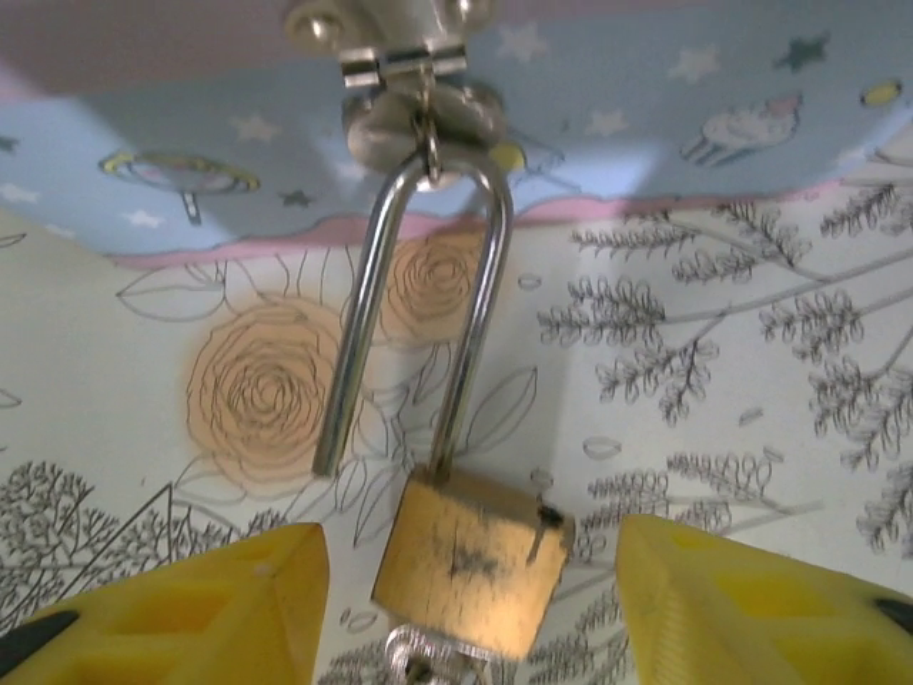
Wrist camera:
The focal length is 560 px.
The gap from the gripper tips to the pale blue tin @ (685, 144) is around seventy-six millimetres.
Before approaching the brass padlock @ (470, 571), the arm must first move zero millimetres left and three millimetres down.
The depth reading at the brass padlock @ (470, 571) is ninety-two millimetres.
